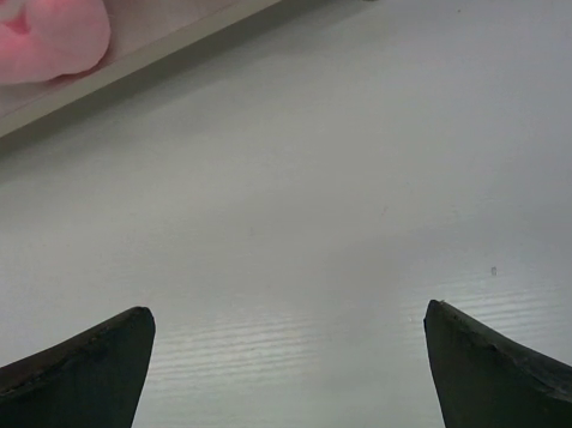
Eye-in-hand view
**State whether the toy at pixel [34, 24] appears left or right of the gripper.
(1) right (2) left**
(2)

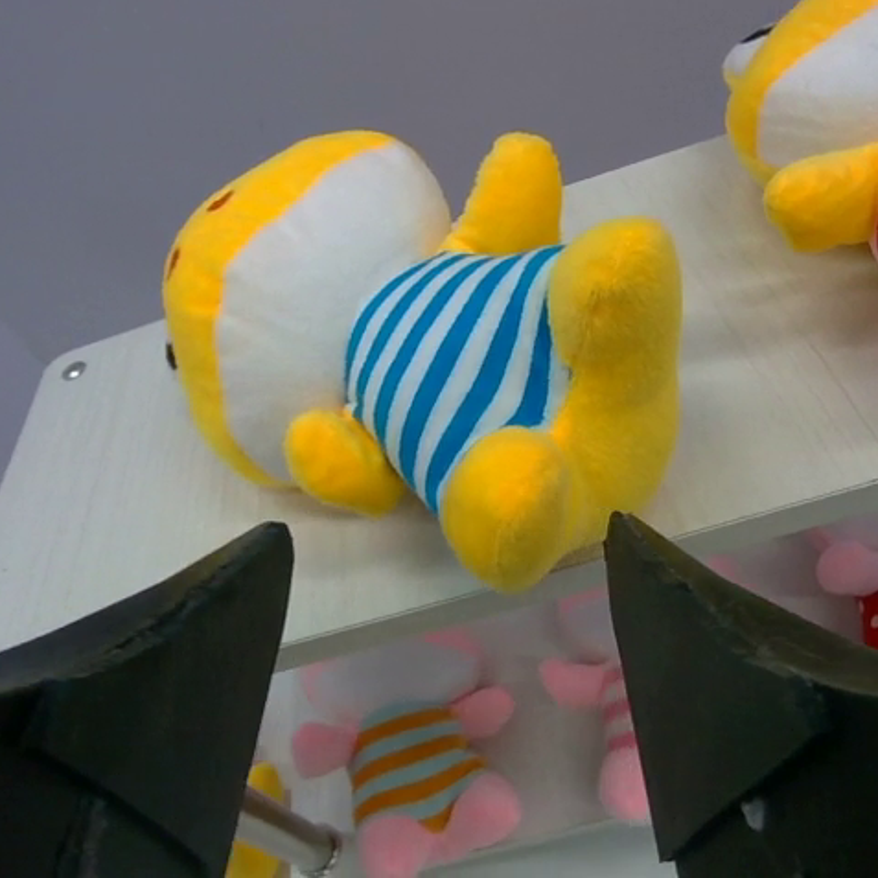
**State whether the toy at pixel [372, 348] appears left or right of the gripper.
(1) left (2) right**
(1)

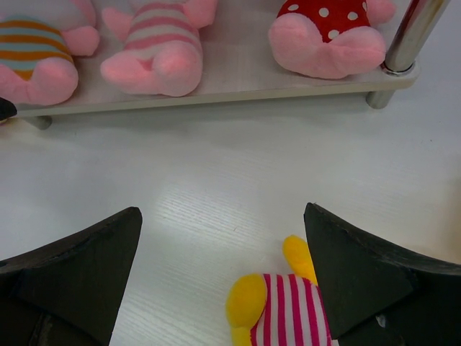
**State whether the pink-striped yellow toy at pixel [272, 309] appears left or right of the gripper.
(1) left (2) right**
(2)

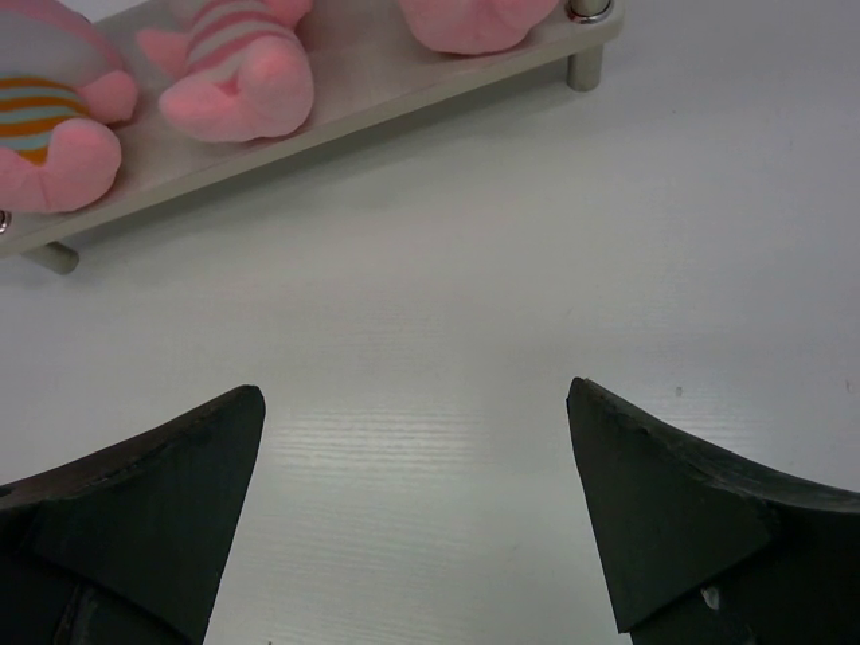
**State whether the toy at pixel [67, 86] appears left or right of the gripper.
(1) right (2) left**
(2)

